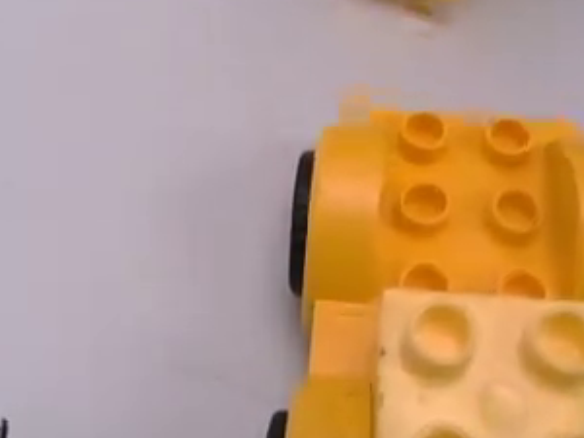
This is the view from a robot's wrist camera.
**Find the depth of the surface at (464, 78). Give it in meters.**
I'd say 0.179 meters.

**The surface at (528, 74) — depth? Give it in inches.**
It's 7.1 inches away.

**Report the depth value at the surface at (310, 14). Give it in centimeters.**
19.1 centimeters.

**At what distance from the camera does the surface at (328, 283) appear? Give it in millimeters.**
Around 128 millimeters.

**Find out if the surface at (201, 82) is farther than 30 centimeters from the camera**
no

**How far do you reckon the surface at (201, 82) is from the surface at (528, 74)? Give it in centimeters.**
About 7.9 centimeters apart.

